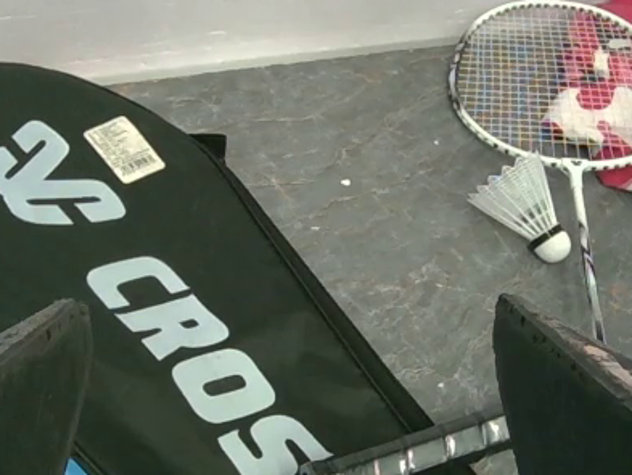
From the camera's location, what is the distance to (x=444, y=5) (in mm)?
689

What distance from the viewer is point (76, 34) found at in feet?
1.862

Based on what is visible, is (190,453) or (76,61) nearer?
(190,453)

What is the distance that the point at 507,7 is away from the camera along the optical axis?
2.331ft

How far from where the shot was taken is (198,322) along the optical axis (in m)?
0.418

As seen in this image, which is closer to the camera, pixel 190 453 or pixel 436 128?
pixel 190 453

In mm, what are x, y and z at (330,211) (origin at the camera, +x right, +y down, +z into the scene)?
(11, -20, 530)

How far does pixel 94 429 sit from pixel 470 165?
36.9cm

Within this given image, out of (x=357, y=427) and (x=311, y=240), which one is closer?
(x=357, y=427)

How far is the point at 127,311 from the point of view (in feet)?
1.348

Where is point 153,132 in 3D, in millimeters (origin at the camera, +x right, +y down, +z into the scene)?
(-122, -78, 517)

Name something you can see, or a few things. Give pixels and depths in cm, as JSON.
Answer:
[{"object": "bag", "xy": [137, 260], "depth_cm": 43.8}, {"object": "racket handle", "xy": [412, 459], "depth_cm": 37.1}]

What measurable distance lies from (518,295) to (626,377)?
0.421 m

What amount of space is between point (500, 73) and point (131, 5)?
33.8 cm

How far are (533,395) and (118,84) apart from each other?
0.525m

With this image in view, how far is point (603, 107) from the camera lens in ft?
2.015

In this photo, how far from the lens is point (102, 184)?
47.6 centimetres

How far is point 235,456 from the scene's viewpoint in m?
0.378
